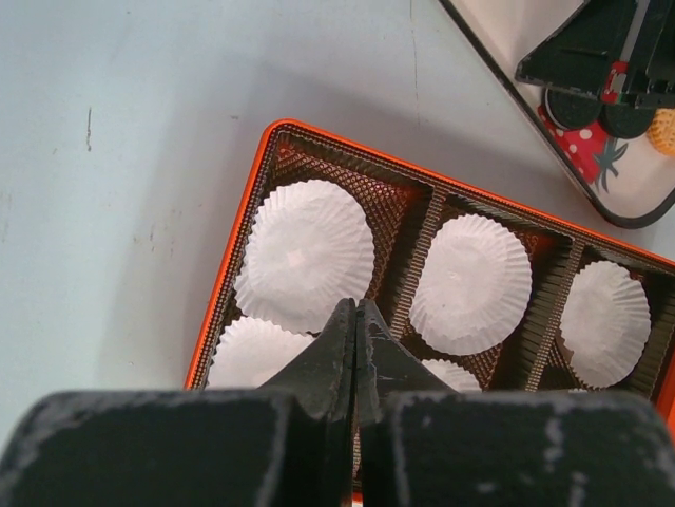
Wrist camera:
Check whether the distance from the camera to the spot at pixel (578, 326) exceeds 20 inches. no
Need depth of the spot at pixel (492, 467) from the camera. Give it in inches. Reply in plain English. About 1.2 inches.
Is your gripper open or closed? My gripper is closed.
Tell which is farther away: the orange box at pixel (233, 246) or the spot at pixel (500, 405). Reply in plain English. The orange box at pixel (233, 246) is further.
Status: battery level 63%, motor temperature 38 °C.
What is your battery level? My battery level is 63%.
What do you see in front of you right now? I see a brown compartmented tray with an orange rim holding white paper liners on a pale surface, with part of a white, dark-edged tray at the top right and my black gripper at the bottom.
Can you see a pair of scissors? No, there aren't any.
